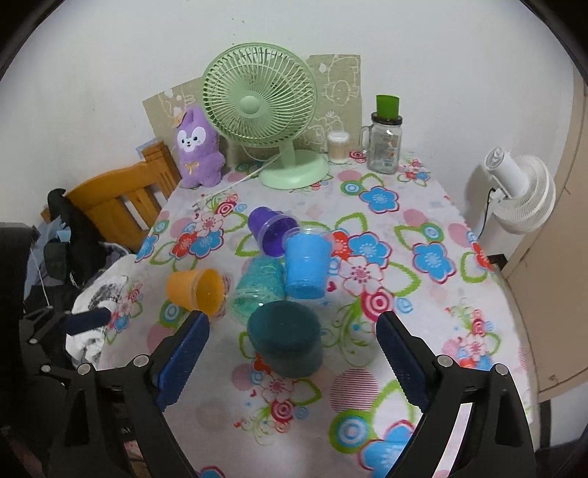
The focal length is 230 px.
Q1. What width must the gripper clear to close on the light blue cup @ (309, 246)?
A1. 0.06 m

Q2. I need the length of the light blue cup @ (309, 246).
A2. 0.09 m

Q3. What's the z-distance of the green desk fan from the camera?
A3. 0.30 m

